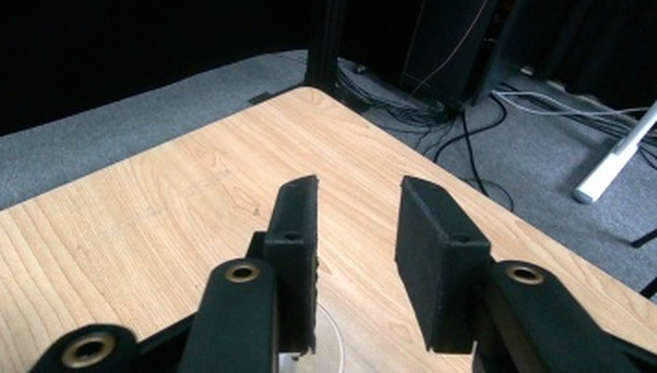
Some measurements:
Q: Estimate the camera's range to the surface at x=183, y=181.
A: approx. 397 mm
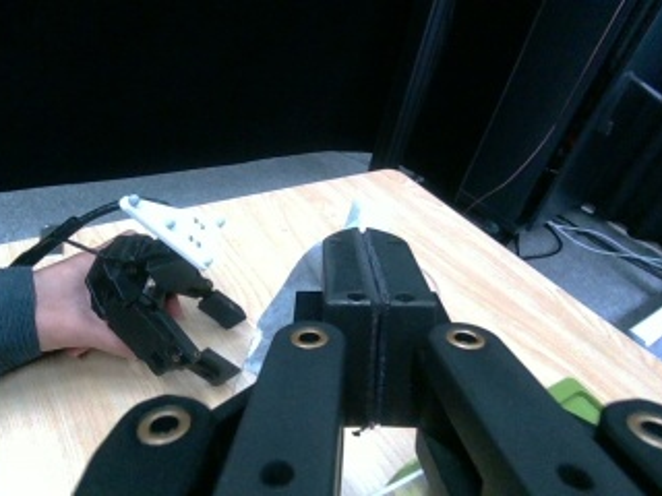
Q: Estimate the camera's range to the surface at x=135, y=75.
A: approx. 1286 mm
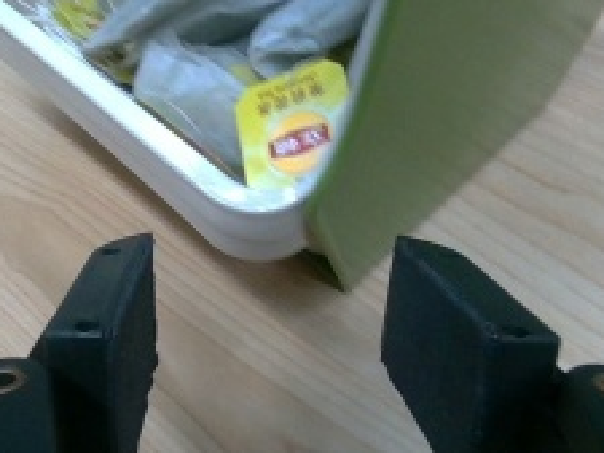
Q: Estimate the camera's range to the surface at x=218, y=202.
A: approx. 114 mm
